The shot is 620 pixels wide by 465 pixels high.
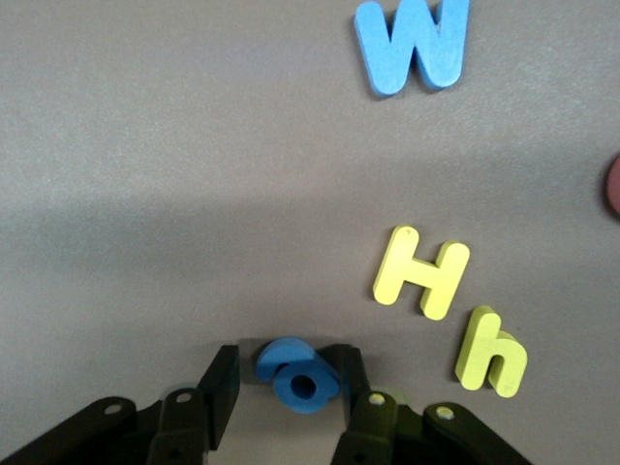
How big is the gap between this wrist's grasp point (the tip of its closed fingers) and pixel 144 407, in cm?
6.7

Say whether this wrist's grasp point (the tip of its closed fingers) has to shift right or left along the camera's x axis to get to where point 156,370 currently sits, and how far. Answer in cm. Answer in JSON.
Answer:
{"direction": "left", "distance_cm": 5.9}

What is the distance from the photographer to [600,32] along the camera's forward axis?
13.4cm

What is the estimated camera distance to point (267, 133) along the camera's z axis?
0.475ft

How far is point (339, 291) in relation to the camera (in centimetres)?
15.5

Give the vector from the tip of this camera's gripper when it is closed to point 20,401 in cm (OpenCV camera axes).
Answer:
(-12.3, 1.3, 0.6)

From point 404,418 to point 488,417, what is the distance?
71 mm

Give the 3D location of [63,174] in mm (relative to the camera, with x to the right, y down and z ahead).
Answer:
(-101, -25, 151)

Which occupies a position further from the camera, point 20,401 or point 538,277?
point 20,401

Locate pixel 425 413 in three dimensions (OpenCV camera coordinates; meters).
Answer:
(0.033, 0.052, 0.109)

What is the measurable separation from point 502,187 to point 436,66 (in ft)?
0.172

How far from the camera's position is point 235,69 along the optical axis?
141mm

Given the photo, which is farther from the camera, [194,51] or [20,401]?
[20,401]

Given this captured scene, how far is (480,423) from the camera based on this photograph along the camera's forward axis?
0.104 metres

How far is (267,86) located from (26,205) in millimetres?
111

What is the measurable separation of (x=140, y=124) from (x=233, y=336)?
9.4 centimetres

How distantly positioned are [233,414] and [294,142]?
121 mm

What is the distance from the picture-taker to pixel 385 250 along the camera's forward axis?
0.495 feet

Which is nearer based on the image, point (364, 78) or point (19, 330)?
point (364, 78)

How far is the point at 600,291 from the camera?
0.149m

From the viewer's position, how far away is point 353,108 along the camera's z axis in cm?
14.2

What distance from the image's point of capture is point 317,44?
0.455 ft

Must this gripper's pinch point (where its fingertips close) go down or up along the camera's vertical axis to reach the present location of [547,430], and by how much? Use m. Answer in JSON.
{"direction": "down", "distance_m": 0.022}

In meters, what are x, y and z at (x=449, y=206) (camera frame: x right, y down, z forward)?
(0.054, -0.012, 0.147)

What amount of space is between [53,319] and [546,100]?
0.720 feet
